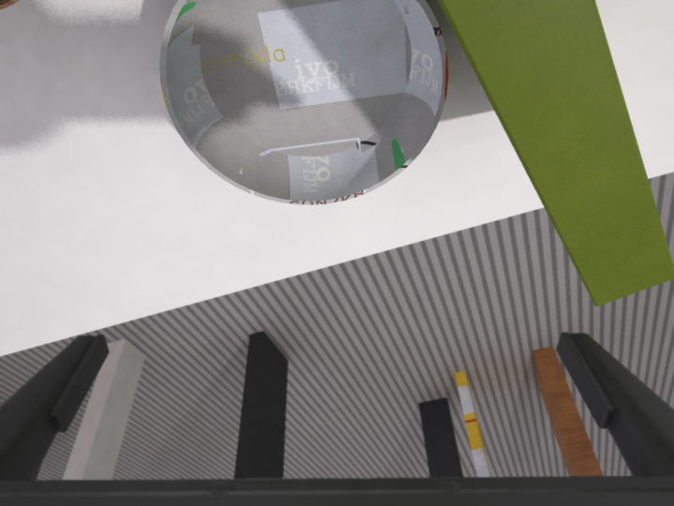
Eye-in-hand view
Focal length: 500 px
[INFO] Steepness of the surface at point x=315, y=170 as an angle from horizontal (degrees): 56
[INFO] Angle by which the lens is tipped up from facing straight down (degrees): 46
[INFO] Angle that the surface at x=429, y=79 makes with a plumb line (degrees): 23
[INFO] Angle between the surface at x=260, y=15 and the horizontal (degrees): 0
